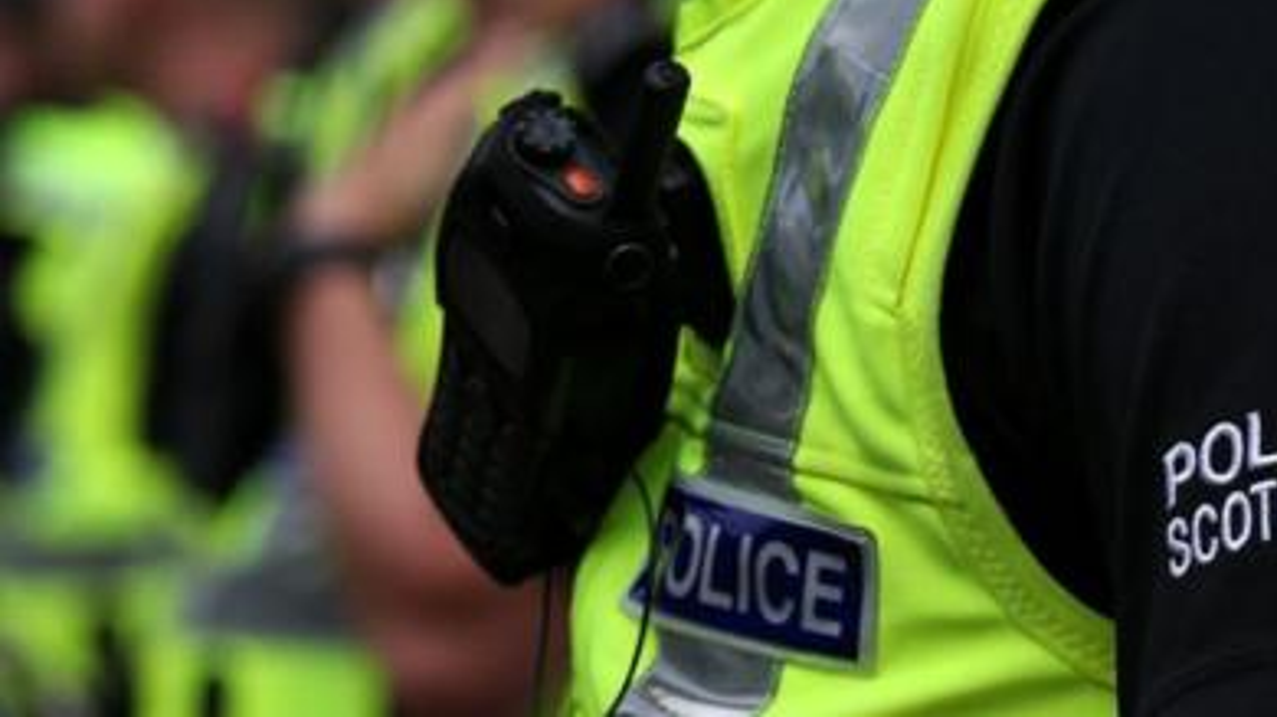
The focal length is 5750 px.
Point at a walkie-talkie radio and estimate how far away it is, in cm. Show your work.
Position in the image: (551, 325)
Edges: (505, 581), (656, 63)
Size in pixels = √((656 − 505)² + (581 − 63)²) = 540 px
Physical size ≈ 18.0 cm
Depth = focal length × physical size ÷ size in pixels = 5750 × 18.0 ÷ 540 = 191.7 cm
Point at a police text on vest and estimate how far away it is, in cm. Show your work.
Position in the image: (761, 574)
Edges: (663, 541), (869, 610)
Size in pixels = √((869 − 663)² + (610 − 541)²) = 217 px
Physical size ≈ 7.1 cm
Depth = focal length × physical size ÷ size in pixels = 5750 × 7.1 ÷ 217 = 188.1 cm
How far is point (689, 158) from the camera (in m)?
1.934
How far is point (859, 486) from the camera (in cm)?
183.4
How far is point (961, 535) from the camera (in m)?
1.802
